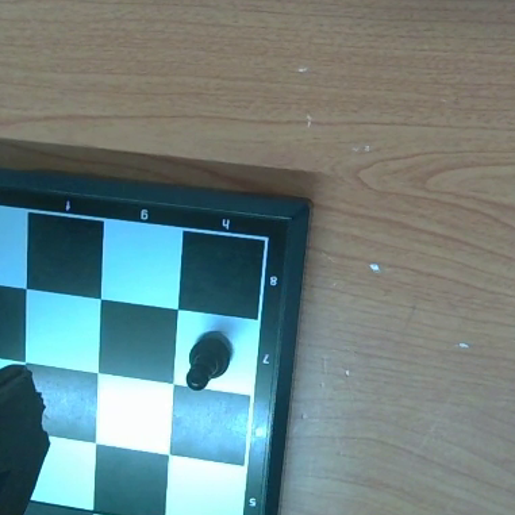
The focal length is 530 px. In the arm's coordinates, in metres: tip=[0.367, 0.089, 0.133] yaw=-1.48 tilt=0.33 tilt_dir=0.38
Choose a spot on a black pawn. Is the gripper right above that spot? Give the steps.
Black pawn: pixel (212, 353)
Spot straight below the gripper: (329, 262)
Offset right in the picture ≈ -0.043 m
Offset up in the picture ≈ -0.032 m
Picture right, in the arm's axes = (cos(yaw), sin(yaw)) = (cos(-1.48), sin(-1.48)) = (0.091, -0.996)
Picture up, in the arm's axes = (-sin(yaw), cos(yaw)) = (0.996, 0.091)
Move = offset right · picture right + offset up · picture up = -0.043 · (0.091, -0.996) + (-0.032) · (0.996, 0.091) = (-0.036, 0.040) m
New position = tip + move = (0.367, 0.089) + (-0.036, 0.040) = (0.331, 0.129) m
Length of the move = √((-0.036)² + 0.040²) = 0.054 m
Lined up (within 0.02 m)? 0.054 ≥ 0.02, so no
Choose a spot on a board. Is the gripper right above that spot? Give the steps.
Board: pixel (85, 280)
Spot straight below the gripper: (329, 262)
Offset right in the picture ≈ -0.095 m
Offset up in the picture ≈ -0.006 m
Picture right, in the arm's axes = (cos(yaw), sin(yaw)) = (cos(-1.48), sin(-1.48)) = (0.091, -0.996)
Picture up, in the arm's axes = (-sin(yaw), cos(yaw)) = (0.996, 0.091)
Move = offset right · picture right + offset up · picture up = -0.095 · (0.091, -0.996) + (-0.006) · (0.996, 0.091) = (-0.015, 0.094) m
New position = tip + move = (0.367, 0.089) + (-0.015, 0.094) = (0.352, 0.183) m
Length of the move = √((-0.015)² + 0.094²) = 0.095 m
Lined up (within 0.02 m)? 0.095 ≥ 0.02, so no
